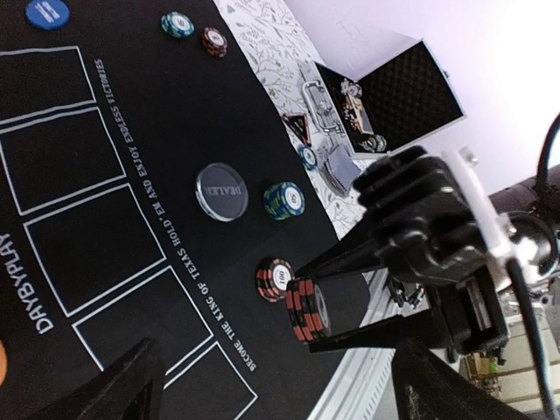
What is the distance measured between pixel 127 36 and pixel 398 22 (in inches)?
24.03

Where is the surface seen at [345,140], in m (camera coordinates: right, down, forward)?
(0.120, -0.116, 0.509)

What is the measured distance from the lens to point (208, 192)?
11.03 inches

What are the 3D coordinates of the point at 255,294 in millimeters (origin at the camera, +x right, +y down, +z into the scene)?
(-21, 87, 287)

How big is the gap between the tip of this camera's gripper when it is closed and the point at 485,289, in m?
0.10

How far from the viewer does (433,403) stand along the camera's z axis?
0.200ft

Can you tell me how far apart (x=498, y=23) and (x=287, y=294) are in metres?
0.72

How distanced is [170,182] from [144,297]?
0.10 m

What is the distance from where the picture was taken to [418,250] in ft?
0.20

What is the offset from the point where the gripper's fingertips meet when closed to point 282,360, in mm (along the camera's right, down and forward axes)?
(5, 107, 187)

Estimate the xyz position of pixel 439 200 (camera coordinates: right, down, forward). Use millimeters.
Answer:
(36, -1, 60)

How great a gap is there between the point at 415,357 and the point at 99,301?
0.20 metres

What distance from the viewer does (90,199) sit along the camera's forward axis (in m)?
0.20

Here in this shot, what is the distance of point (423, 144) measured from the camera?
2.151 feet

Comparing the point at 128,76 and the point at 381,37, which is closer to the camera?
the point at 128,76

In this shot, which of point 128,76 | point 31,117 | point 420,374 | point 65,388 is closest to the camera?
point 420,374

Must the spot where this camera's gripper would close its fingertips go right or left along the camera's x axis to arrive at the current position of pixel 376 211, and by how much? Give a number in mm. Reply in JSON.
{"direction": "right", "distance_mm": 24}

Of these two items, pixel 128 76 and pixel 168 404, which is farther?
pixel 128 76

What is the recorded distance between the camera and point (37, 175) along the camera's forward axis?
16.9cm

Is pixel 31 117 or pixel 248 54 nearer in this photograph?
pixel 31 117

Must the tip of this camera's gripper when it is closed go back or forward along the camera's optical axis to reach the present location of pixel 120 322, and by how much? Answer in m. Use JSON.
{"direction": "forward", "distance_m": 0.091}

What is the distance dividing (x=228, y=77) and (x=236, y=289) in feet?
0.89

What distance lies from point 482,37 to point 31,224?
808 mm

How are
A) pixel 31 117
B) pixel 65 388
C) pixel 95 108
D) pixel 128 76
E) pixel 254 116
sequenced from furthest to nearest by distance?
1. pixel 254 116
2. pixel 128 76
3. pixel 95 108
4. pixel 31 117
5. pixel 65 388

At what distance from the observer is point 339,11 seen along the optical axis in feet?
2.12

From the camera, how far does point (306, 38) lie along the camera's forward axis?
64.7cm

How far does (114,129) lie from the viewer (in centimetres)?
22.9
